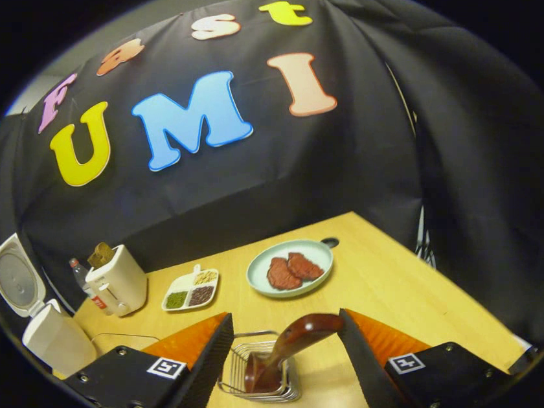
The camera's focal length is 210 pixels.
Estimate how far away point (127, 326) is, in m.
0.39
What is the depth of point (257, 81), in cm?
51.1
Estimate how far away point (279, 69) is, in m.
0.50
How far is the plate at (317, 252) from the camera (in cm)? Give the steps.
Physical span ≈ 21.0 cm
Opposite edges: (249, 282), (332, 254)
Span in pixels = √((332 - 249)² + (282 - 254)²) = 88 px
Distance = focal length · physical span / span in pixels = 210 · 21.0 / 88 = 50.1 cm
